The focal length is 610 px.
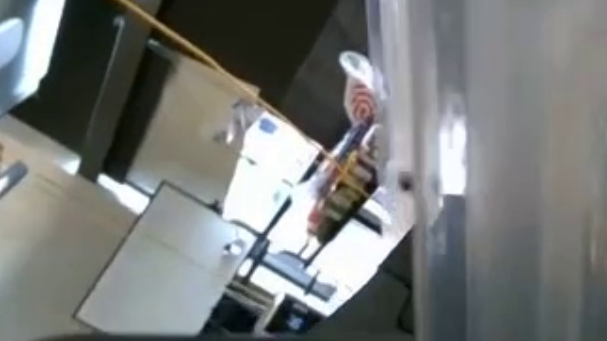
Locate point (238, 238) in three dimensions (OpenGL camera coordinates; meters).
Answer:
(-0.457, -0.492, -4.707)

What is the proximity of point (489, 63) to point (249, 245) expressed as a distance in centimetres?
468.0

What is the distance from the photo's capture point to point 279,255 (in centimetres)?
457.2

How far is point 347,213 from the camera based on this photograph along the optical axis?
2591mm

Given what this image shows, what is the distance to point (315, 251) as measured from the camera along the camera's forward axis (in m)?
2.867

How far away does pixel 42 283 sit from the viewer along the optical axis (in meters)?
4.166

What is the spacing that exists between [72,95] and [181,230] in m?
1.189

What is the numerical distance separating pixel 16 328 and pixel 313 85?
90.07 inches

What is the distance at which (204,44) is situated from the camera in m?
4.017

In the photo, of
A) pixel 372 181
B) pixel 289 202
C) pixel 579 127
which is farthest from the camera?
pixel 289 202

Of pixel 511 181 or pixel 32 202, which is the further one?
pixel 32 202

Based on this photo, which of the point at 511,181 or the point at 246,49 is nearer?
the point at 511,181

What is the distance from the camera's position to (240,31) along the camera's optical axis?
391.9 cm

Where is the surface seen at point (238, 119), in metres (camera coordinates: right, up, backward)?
(-0.428, 0.355, -4.293)

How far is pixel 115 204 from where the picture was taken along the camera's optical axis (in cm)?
456.9

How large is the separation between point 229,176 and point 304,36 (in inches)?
49.32

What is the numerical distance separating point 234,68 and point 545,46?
13.411ft

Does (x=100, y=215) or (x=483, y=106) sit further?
(x=100, y=215)

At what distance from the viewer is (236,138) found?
4.378 meters

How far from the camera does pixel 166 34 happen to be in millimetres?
4051

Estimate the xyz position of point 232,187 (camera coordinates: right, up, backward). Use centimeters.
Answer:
(-49.1, -11.4, -459.1)

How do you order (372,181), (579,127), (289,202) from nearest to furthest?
(579,127)
(372,181)
(289,202)
